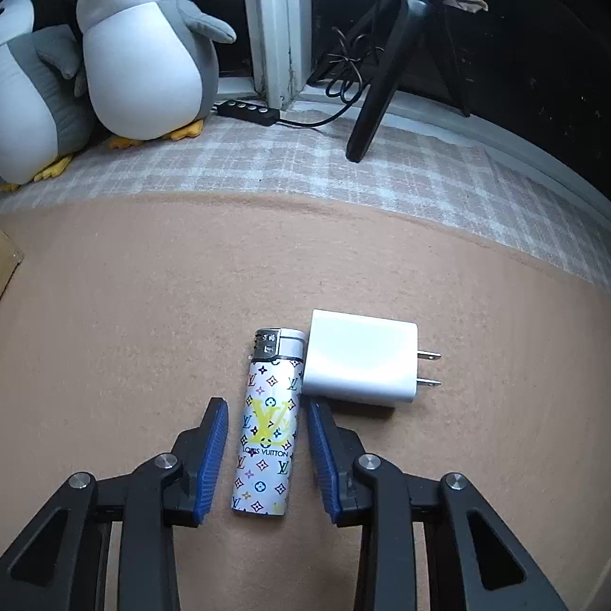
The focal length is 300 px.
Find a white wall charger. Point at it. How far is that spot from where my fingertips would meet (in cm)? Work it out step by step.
Where the fingertips would meet: pixel (268, 411), depth ≈ 12.9 cm
White wall charger: pixel (358, 364), depth ≈ 11.1 cm
Forward = object depth − fingertip depth = 11.1 − 12.9 = -1.8 cm
Right of the fingertips ≈ 3.5 cm
Down from the fingertips ≈ -2.3 cm
Total distance = √(forward² + right² + down²) = √((-1.8)² + 3.5² + (-2.3)²) = 4.6 cm
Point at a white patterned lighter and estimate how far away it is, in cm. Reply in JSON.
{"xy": [268, 428], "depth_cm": 11.5}
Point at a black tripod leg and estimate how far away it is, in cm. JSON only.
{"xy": [375, 100], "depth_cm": 15.6}
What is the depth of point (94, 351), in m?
0.146
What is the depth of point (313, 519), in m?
0.108
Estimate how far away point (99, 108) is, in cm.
18.3
